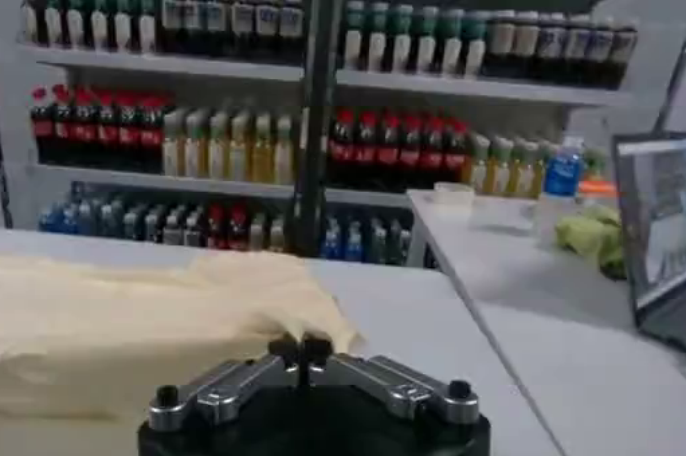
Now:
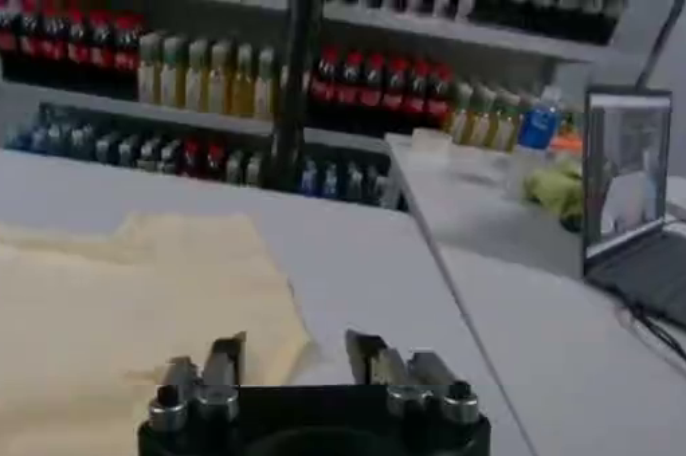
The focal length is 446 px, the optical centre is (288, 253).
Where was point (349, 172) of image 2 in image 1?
[372, 228]
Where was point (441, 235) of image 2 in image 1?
[477, 292]
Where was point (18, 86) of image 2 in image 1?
[52, 168]
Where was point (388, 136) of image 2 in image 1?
[409, 191]
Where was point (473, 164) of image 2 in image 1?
[499, 214]
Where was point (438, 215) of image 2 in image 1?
[471, 270]
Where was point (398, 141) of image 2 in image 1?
[419, 196]
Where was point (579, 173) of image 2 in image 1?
[614, 220]
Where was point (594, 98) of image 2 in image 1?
[622, 147]
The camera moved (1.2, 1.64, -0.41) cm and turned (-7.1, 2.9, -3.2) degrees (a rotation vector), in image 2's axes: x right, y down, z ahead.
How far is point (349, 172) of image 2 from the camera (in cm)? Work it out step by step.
Match in image 1: (372, 228)
Lens distortion: small
Corrected for the turn = (372, 228) rotated by (7.1, -2.9, 3.2) degrees = (353, 177)
Shift in y = 177 − 172 = 5 px, too small to triangulate
Estimated depth ≈ 152.4 cm
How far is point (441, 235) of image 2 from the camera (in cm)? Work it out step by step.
Match in image 1: (477, 292)
Lens distortion: small
Corrected for the turn = (477, 292) rotated by (7.1, -2.9, 3.2) degrees = (449, 246)
Shift in y = 246 − 235 = 11 px
Pixels from centre = 246 − 253 = -7 px
Depth = (focal length × move down − pixels from centre × move ahead) ÷ shift = (446 × 1.64 − (-7) × (-0.41)) ÷ 11 = (731.44 − 2.87) ÷ 11 = 728.57 ÷ 11 = 66.2 cm
